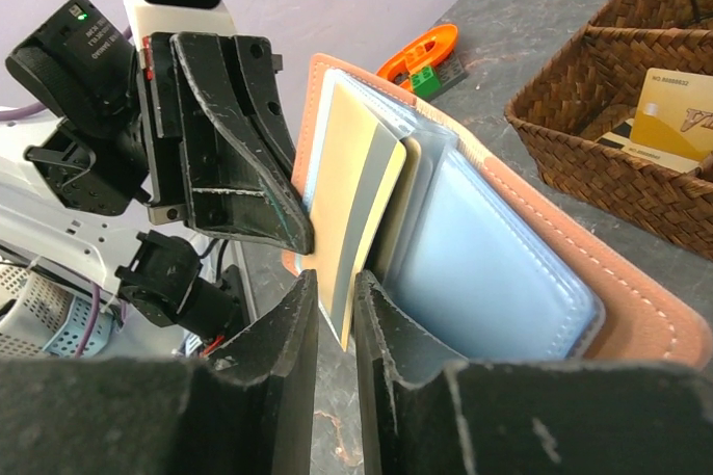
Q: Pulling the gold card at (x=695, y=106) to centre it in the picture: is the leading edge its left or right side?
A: Left.
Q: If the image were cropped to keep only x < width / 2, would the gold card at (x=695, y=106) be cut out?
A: Yes.
